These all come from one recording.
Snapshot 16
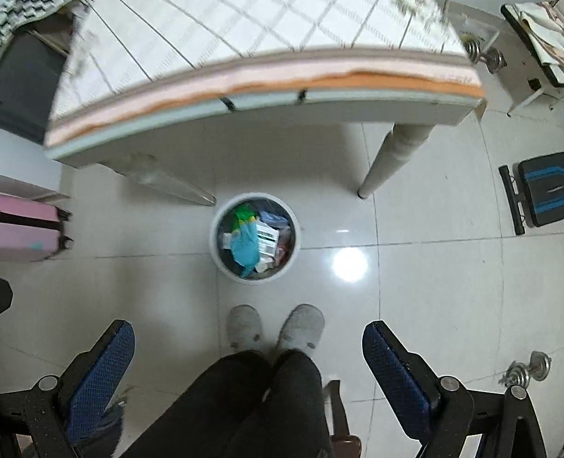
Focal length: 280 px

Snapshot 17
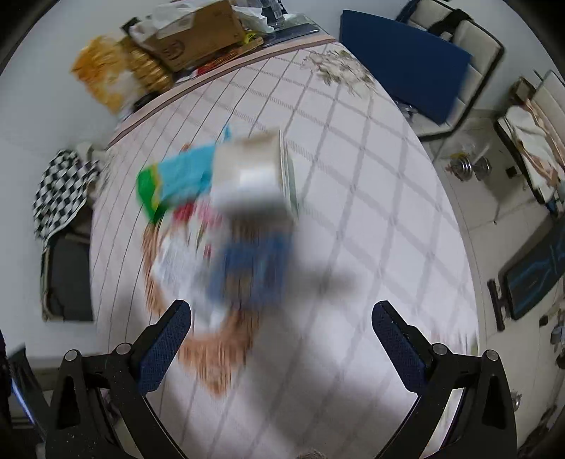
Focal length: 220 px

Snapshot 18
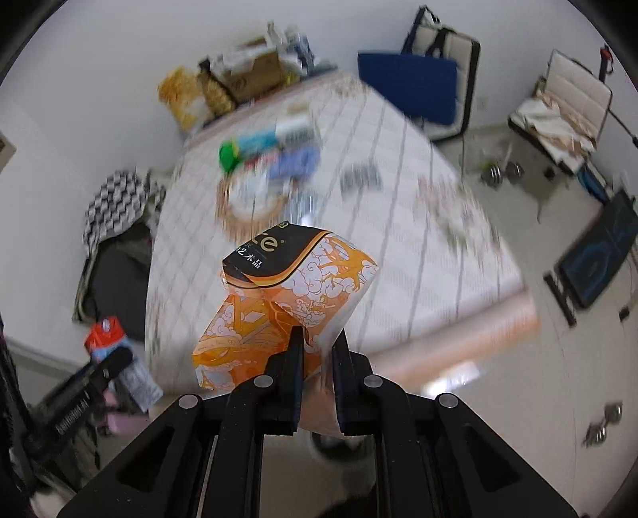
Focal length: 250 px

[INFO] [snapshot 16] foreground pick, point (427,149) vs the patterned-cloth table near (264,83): patterned-cloth table near (264,83)
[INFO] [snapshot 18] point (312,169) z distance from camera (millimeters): 434
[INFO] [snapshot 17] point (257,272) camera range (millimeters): 259
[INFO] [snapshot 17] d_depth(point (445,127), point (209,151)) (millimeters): 201
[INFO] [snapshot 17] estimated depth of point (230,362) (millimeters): 243
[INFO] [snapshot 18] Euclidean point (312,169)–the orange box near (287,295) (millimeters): 379
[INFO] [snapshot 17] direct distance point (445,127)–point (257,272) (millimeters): 799
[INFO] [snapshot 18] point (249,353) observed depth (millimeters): 117
